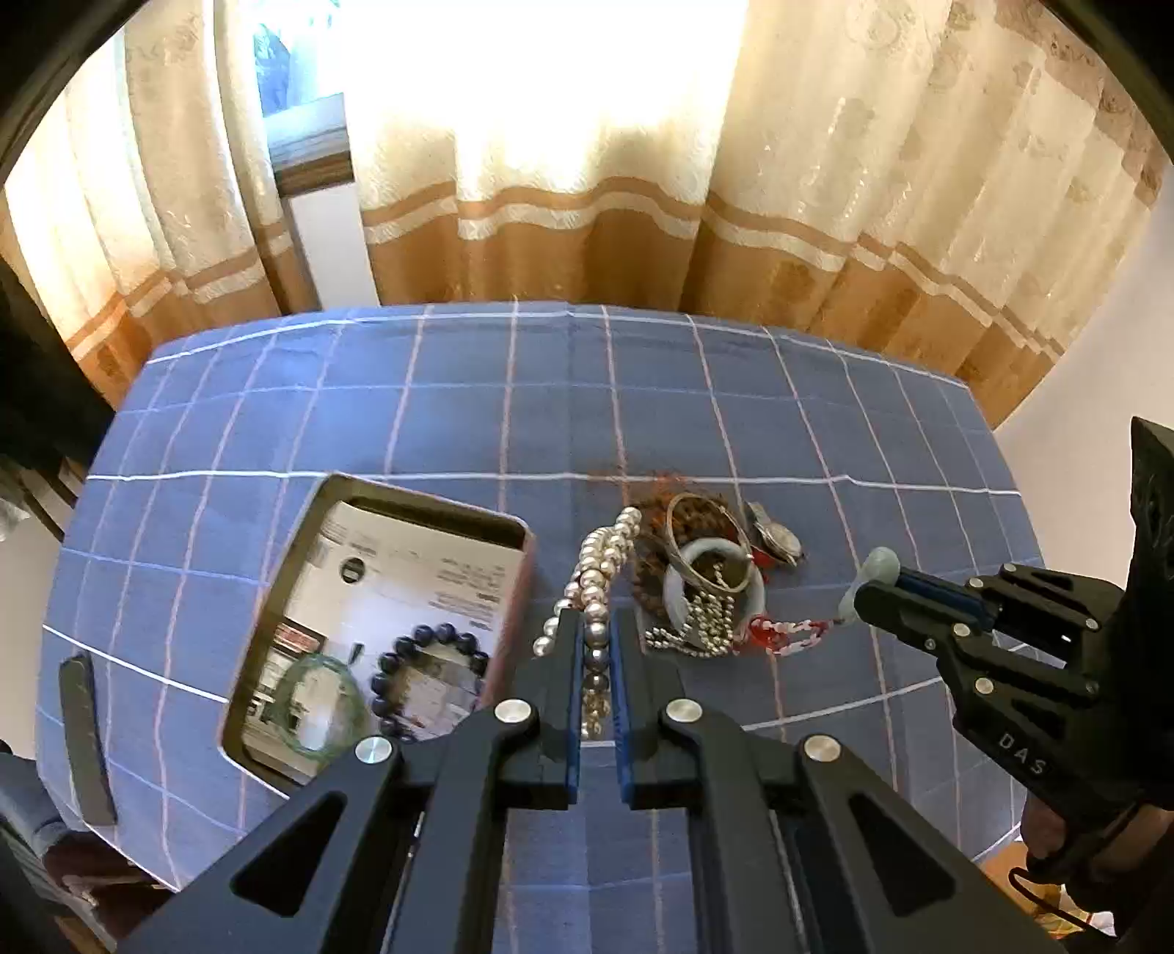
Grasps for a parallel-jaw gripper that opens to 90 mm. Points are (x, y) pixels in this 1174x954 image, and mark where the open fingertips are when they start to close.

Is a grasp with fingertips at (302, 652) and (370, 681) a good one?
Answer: No

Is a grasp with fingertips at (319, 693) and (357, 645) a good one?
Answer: Yes

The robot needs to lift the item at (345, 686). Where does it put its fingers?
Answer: [[322, 691], [350, 648]]

